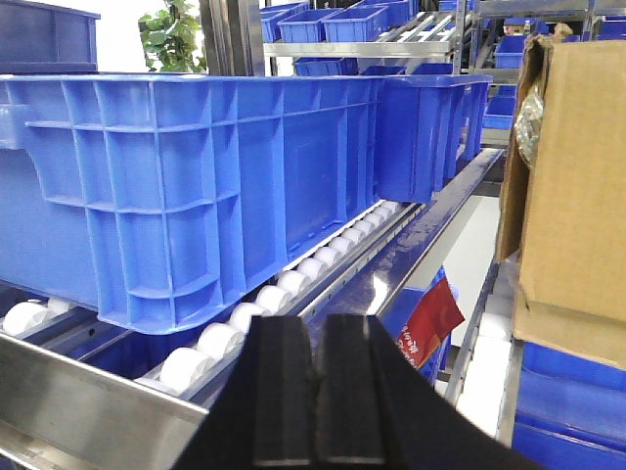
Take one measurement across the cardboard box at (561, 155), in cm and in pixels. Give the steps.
Actual size ≈ 19.4 cm
Opposite edges: (561, 44), (561, 350)
Apparent size = 350 − 44 = 306 px
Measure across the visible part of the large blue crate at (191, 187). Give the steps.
Actual size ≈ 16.0 cm
Opposite edges: (191, 75), (191, 327)
Apparent size = 327 − 75 = 252 px
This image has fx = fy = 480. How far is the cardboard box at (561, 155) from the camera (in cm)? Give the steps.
Distance = focal length × actual size ÷ apparent size = 480 × 19.4 ÷ 306 = 30.4 cm
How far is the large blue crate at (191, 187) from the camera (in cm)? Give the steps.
Distance = focal length × actual size ÷ apparent size = 480 × 16.0 ÷ 252 = 30.5 cm
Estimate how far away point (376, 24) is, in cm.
246.6
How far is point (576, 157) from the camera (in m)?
0.285
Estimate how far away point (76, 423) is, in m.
0.264
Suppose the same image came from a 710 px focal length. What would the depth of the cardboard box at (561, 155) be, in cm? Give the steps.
Distance = focal length × actual size ÷ apparent size = 710 × 19.4 ÷ 306 = 45.0 cm
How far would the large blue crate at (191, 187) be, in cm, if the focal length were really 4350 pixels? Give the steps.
Distance = focal length × actual size ÷ apparent size = 4350 × 16.0 ÷ 252 = 276.2 cm
